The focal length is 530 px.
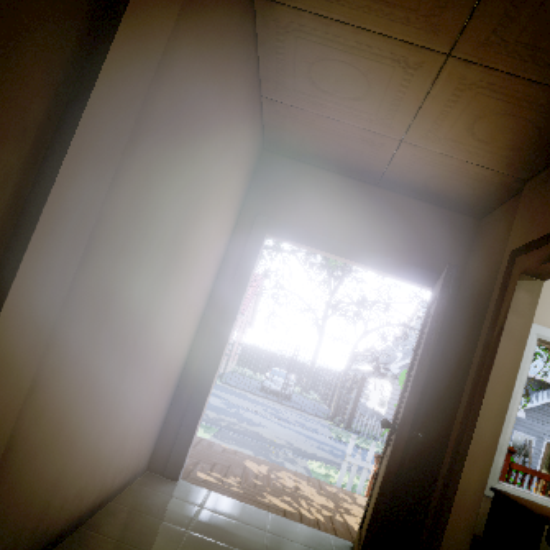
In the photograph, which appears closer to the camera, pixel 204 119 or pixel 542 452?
pixel 204 119

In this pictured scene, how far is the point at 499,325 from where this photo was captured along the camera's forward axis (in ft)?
10.4

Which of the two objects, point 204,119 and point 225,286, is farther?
point 225,286

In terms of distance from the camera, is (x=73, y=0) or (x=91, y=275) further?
(x=91, y=275)

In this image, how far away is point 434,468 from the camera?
11.3ft

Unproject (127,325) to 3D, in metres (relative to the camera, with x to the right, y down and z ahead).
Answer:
(-0.67, 0.23, 2.38)

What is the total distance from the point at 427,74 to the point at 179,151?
139cm

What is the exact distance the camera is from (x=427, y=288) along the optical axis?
14.2 feet

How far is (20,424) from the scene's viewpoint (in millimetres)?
1637

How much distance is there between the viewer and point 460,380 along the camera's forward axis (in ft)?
11.6

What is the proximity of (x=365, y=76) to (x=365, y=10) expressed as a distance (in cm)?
52

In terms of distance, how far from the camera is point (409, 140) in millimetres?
3510

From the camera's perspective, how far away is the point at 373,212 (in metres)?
4.40

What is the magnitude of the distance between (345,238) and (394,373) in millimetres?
23145

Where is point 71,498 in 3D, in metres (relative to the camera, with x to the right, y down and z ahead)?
(-0.94, 1.03, 2.40)

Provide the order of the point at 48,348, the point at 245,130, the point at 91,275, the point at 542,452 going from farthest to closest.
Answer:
the point at 542,452, the point at 245,130, the point at 91,275, the point at 48,348

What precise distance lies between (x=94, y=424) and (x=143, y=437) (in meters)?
1.23

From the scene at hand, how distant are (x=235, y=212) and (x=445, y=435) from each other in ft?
7.32

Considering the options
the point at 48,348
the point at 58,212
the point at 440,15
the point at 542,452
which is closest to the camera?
the point at 58,212

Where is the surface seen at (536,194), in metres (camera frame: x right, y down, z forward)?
(1.60, -0.49, 3.25)

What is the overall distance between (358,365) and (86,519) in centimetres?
3519

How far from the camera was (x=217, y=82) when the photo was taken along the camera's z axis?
2.52m

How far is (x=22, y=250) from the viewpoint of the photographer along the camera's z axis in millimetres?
1252
